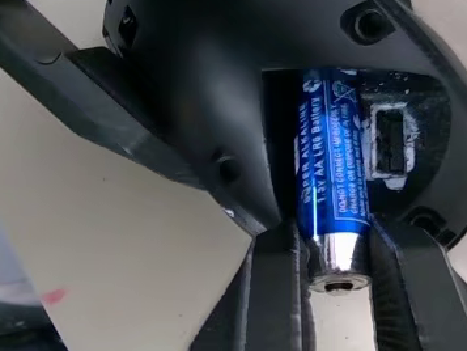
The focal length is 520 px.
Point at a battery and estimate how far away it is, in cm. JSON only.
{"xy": [332, 211], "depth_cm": 9.8}
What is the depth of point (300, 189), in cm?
10.5
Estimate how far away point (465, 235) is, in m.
0.12
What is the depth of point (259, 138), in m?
0.11
